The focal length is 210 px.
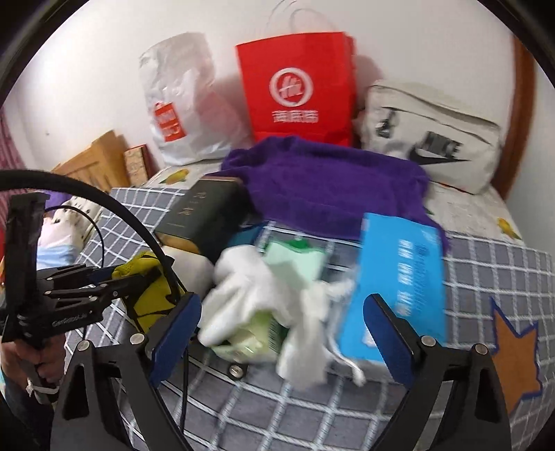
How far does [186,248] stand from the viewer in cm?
23.2

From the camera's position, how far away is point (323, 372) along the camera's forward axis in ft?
0.411

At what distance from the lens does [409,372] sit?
0.057 m

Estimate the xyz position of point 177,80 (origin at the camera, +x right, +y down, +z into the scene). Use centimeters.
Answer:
(-21.8, -32.6, 31.8)

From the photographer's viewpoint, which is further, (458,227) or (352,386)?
(458,227)

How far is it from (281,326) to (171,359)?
0.117 m

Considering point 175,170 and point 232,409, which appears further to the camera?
point 175,170

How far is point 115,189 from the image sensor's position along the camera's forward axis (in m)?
0.416

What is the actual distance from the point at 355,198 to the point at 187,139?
1.246ft

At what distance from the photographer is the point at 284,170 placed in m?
0.402

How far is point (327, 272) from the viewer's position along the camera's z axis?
240 millimetres

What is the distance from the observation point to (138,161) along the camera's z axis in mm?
713

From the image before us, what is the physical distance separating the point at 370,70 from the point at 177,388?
0.657 meters

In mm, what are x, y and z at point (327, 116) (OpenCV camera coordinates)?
(90, -235, 368)

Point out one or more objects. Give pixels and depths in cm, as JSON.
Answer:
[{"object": "blue tissue pack", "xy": [398, 277], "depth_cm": 15.8}, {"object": "pale green pack", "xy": [295, 260], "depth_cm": 23.4}, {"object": "white cloth", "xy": [263, 295], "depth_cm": 15.8}]

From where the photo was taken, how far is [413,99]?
0.291m

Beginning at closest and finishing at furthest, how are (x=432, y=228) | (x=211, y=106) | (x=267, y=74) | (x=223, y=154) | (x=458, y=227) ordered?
(x=432, y=228)
(x=458, y=227)
(x=267, y=74)
(x=211, y=106)
(x=223, y=154)
